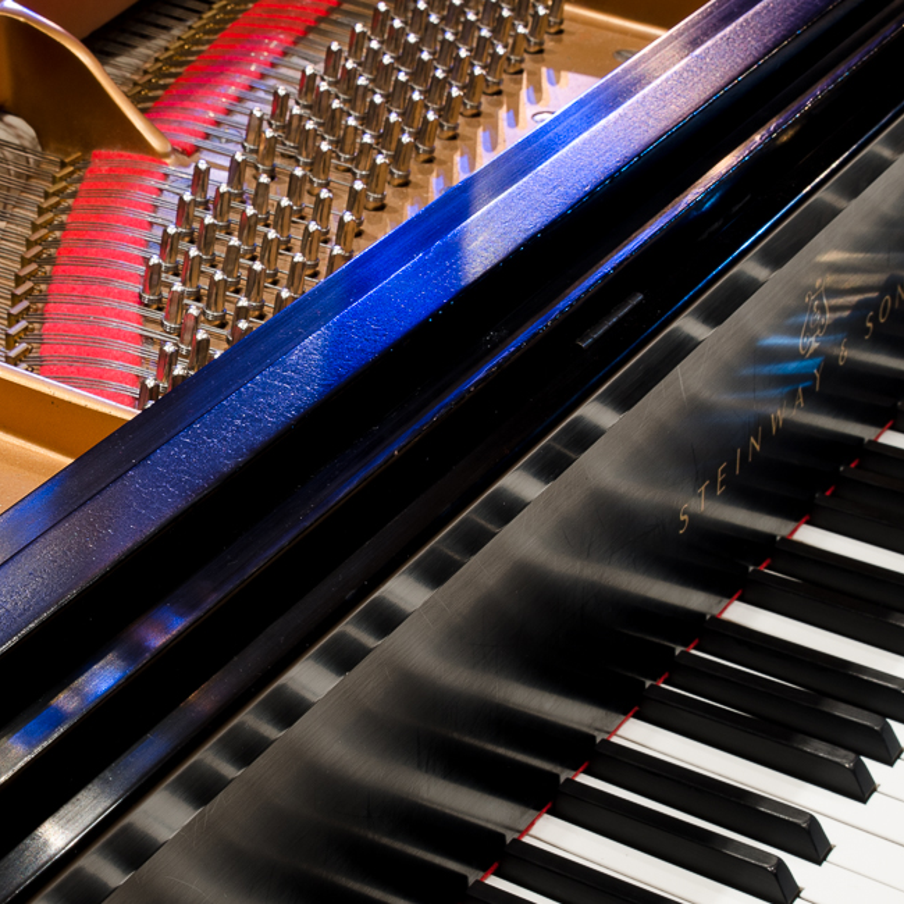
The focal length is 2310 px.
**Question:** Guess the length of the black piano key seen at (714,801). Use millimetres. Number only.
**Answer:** 90

